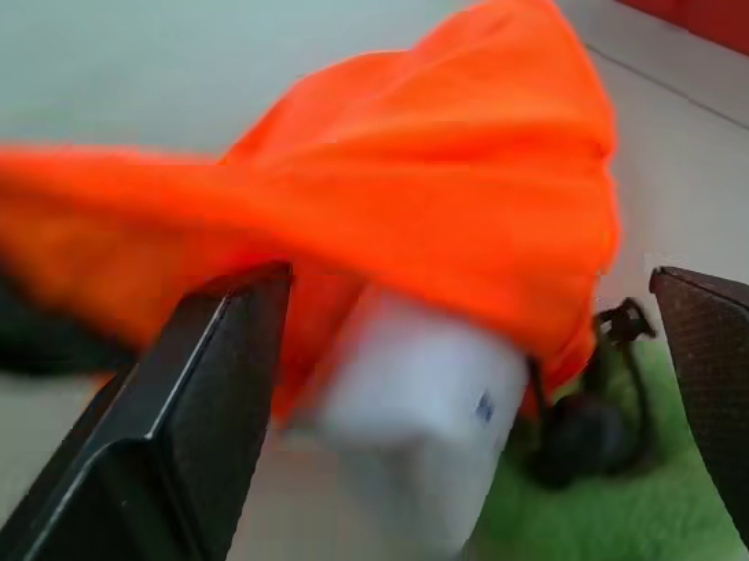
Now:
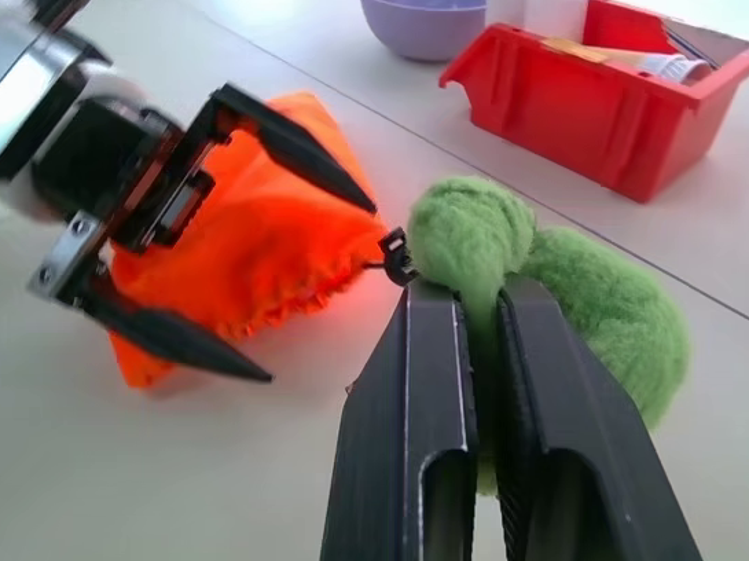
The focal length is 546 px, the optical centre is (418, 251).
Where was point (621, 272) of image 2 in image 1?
moved
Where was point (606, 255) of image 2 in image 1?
moved
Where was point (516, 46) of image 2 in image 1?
out of view
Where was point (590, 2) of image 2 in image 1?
out of view
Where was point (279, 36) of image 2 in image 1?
out of view
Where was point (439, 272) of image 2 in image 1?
moved
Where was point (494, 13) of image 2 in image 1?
out of view
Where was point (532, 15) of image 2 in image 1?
out of view
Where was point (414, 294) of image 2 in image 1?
on the gripper
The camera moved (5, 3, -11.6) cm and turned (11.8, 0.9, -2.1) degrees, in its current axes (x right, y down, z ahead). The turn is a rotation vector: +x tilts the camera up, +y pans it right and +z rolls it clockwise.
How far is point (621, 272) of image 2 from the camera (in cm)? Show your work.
Match in image 1: it moved, so can't triangulate
Estimated depth ≈ 10.1 cm
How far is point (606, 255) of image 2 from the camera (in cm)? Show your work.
Match in image 1: it moved, so can't triangulate
Estimated depth ≈ 10.6 cm
